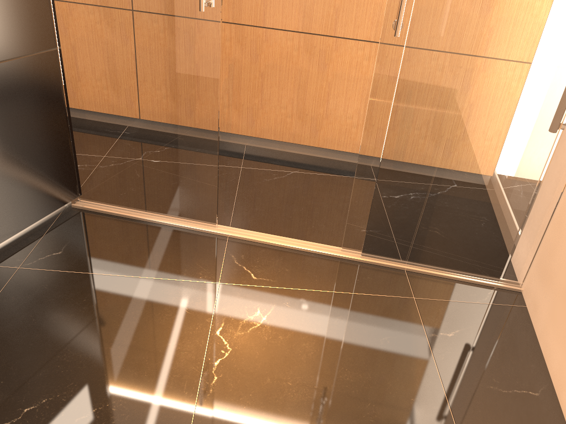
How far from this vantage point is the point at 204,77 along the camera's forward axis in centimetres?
243

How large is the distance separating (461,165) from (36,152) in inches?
85.3

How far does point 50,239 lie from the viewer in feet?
8.76

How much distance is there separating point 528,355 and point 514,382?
0.21 metres

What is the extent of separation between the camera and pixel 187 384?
194 centimetres

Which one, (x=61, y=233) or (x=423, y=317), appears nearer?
(x=423, y=317)

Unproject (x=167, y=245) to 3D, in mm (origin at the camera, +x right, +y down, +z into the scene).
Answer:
(-642, 185, 2716)

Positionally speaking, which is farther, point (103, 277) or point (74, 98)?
point (74, 98)

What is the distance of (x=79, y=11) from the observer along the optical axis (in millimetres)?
2392

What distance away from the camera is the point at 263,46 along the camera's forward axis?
3504 millimetres

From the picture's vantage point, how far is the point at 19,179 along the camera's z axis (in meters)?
2.51

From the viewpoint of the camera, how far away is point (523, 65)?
6.86 feet

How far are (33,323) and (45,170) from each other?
2.99 ft

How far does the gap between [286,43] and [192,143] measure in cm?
128

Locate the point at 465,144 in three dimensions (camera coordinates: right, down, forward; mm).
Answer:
(858, -319, 2309)

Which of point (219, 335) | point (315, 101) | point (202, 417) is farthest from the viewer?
point (315, 101)

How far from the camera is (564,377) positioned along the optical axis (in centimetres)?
202

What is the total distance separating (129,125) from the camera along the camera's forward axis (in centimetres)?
265

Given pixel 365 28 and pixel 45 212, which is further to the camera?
pixel 365 28

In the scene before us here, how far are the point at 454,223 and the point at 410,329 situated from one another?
61 cm

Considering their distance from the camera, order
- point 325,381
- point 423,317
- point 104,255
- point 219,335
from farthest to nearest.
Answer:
point 104,255 > point 423,317 > point 219,335 > point 325,381

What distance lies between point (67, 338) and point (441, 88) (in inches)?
77.4

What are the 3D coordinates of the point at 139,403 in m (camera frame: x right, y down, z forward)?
(-0.54, 0.72, 1.85)
